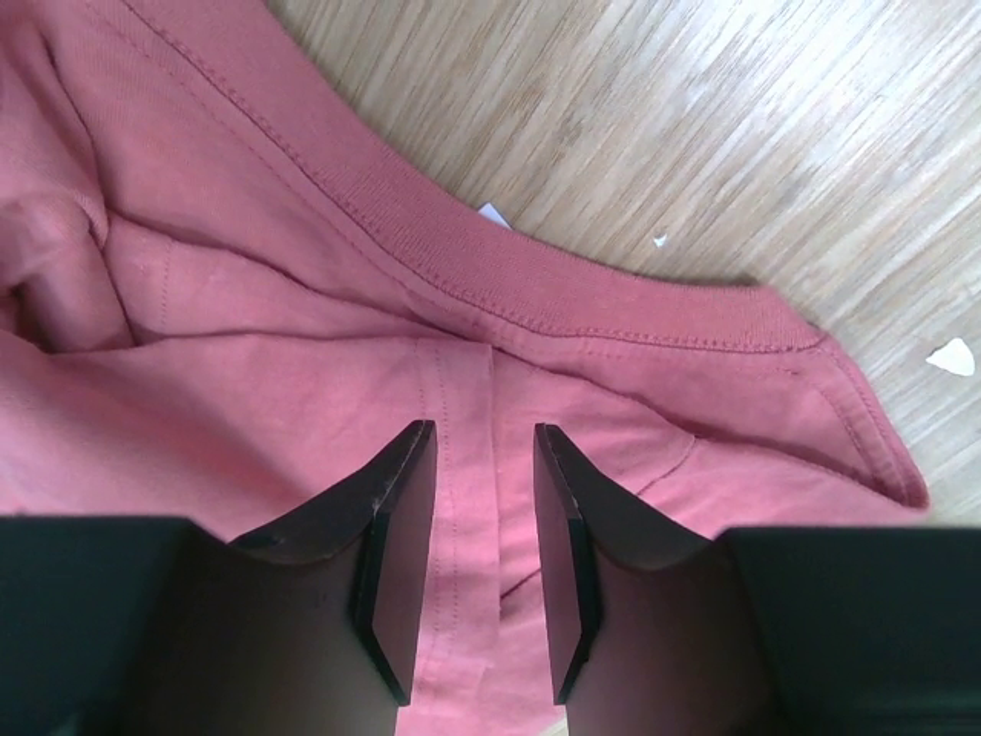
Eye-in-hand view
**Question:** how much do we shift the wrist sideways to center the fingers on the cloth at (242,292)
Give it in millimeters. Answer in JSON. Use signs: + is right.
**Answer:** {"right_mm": -65}

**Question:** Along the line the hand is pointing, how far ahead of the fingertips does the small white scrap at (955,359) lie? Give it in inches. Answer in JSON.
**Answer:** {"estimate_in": 1.0}

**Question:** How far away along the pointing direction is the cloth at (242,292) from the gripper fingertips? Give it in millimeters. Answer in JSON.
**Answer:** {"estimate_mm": 36}

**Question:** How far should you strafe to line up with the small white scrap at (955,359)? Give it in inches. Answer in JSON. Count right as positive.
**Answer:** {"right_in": 5.1}

